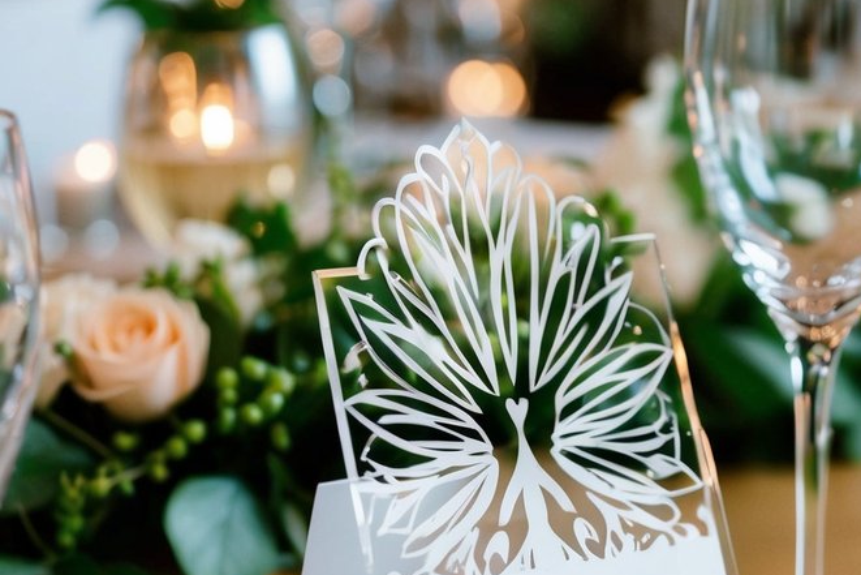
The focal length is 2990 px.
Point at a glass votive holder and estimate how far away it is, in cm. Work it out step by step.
Pixel: (212, 127)
Opposite edges: (133, 223), (288, 34)
Size in pixels = sqrt((288 - 133)^2 + (223 - 34)^2) = 244 px
True size ≈ 9.8 cm
Distance = focal length * true size / size in pixels = 2990 * 9.8 / 244 = 120.1 cm
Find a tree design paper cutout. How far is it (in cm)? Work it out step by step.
Pixel: (508, 376)
Opposite edges: (426, 147), (578, 560)
Size in pixels = sqrt((578 - 426)^2 + (560 - 147)^2) = 440 px
True size ≈ 10.9 cm
Distance = focal length * true size / size in pixels = 2990 * 10.9 / 440 = 74.1 cm
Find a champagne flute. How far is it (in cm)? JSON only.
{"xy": [819, 142], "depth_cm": 75.0}
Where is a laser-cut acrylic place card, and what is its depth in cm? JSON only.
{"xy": [519, 506], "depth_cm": 73.2}
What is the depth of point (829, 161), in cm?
75.1
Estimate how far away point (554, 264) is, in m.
0.757
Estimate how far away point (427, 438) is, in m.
0.736
